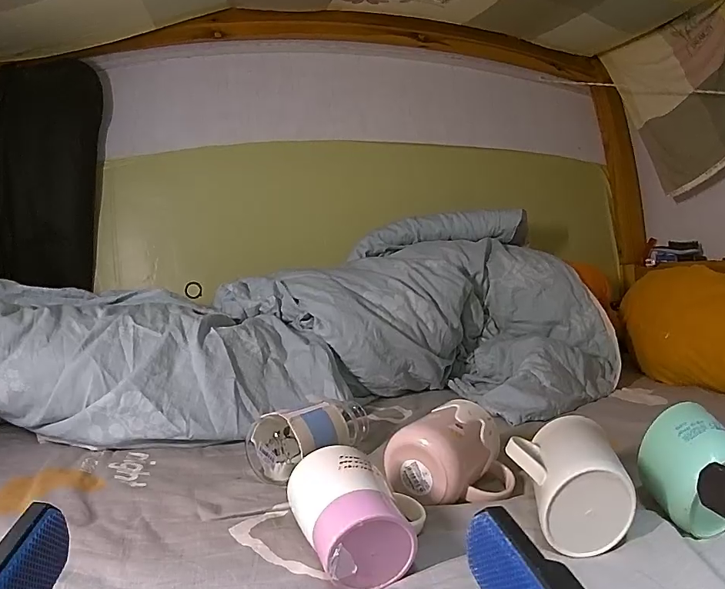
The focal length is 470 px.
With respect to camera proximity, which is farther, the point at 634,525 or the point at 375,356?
the point at 375,356

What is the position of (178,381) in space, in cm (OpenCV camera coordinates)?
(-23.1, 10.7, 56.0)

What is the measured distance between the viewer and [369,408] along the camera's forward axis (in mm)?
698

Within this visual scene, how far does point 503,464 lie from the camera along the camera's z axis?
457 millimetres

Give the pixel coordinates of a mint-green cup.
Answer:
(686, 465)

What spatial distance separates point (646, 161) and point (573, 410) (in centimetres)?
102.8

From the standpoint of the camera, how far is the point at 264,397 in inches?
24.20

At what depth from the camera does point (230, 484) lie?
43.8 centimetres

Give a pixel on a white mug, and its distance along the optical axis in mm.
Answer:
[575, 492], 283 mm

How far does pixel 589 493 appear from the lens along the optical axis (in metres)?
0.281

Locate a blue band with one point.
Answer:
[305, 430]

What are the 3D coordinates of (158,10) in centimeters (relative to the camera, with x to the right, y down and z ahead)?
(-39.2, -63.9, 82.5)

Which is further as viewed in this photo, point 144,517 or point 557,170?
point 557,170

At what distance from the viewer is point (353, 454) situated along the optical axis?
1.148 ft

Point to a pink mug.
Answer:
[440, 454]

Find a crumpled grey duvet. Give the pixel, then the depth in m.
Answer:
(228, 350), 0.623 m

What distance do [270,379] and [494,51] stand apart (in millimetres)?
1109

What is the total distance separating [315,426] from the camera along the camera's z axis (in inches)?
18.88

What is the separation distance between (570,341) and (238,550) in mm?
755

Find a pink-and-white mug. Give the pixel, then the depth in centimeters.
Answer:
[348, 519], 26.7 centimeters

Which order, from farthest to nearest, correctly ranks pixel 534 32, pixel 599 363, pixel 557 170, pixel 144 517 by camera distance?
pixel 557 170, pixel 534 32, pixel 599 363, pixel 144 517

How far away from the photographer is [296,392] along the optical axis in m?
0.643

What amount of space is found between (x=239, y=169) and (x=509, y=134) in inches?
28.91
